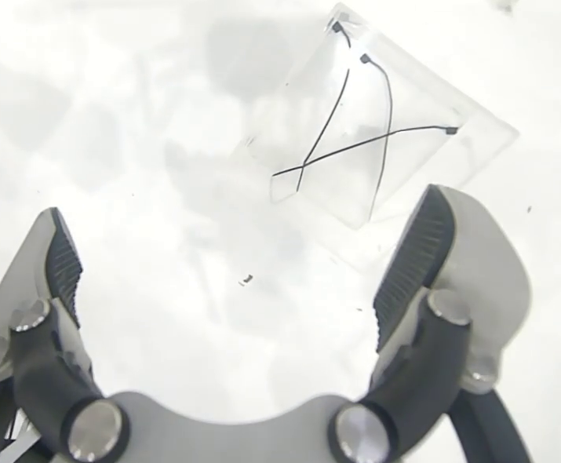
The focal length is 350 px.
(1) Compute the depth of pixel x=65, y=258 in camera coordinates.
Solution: about 104 millimetres
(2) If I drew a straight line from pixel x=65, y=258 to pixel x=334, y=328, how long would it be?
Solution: about 190 millimetres
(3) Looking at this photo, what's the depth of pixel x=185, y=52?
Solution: about 182 millimetres
